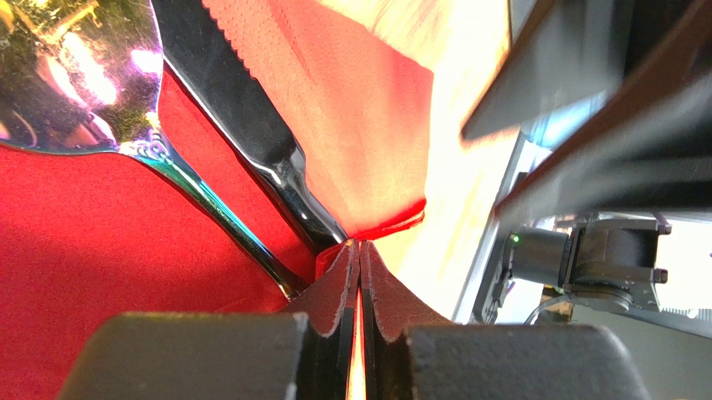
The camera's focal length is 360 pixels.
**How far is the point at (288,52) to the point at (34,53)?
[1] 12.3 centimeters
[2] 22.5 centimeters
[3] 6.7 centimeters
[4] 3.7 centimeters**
3

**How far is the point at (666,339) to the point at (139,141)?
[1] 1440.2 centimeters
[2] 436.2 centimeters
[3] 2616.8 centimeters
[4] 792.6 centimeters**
2

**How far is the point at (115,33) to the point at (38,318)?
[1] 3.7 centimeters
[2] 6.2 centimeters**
2

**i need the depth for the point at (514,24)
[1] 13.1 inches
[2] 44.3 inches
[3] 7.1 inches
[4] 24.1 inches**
1

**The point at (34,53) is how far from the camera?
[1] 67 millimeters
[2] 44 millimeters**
1

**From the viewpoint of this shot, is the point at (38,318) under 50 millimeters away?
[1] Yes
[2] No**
2

